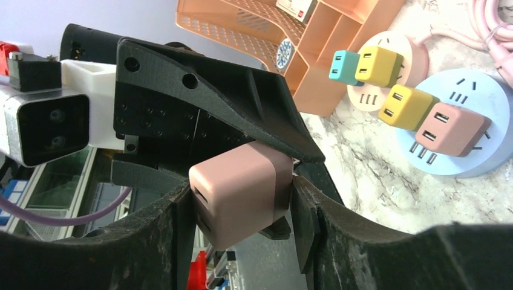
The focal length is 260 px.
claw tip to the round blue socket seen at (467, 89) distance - 9.4 inches
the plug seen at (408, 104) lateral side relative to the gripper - right
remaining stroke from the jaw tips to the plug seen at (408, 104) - 4.4 inches
